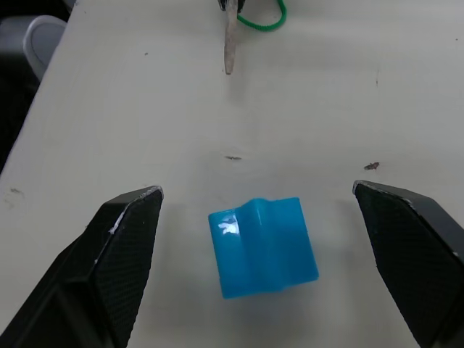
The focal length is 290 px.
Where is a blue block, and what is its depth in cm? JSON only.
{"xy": [263, 250], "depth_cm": 8.8}
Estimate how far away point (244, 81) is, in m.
0.141
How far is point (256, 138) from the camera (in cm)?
13.0
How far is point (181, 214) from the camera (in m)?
0.116
